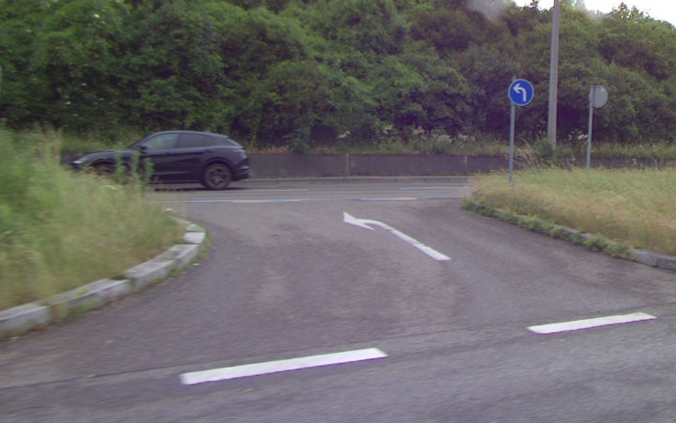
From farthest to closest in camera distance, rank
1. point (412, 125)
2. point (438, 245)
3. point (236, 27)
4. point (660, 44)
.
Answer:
point (660, 44) > point (412, 125) > point (236, 27) > point (438, 245)

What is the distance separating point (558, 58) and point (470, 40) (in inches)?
172

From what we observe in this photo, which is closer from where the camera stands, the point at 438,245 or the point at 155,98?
the point at 438,245

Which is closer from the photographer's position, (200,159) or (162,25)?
(200,159)

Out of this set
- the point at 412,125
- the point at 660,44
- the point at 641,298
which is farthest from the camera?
the point at 660,44

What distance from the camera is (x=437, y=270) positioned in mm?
7983

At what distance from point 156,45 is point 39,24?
3439mm

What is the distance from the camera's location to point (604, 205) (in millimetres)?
10310

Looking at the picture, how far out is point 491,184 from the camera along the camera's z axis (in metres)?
13.9

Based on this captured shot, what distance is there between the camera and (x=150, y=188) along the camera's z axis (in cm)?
1032

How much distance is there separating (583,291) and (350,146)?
17.3m

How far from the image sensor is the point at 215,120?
77.5 ft

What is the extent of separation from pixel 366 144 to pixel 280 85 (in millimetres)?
3854

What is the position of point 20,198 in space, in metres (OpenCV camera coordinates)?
(-3.86, -0.18, 8.63)

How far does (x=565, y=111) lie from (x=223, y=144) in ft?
56.2

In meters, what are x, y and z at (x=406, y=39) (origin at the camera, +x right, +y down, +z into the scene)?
(3.08, -7.38, 27.85)

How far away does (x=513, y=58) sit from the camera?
2659cm

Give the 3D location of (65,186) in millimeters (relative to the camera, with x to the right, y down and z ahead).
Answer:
(-3701, -359, 9535)

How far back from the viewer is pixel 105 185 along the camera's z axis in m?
10.3

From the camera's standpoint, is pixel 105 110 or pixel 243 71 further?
pixel 243 71

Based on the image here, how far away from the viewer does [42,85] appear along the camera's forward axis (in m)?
21.9

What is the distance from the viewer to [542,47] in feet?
95.5

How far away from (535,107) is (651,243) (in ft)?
62.8
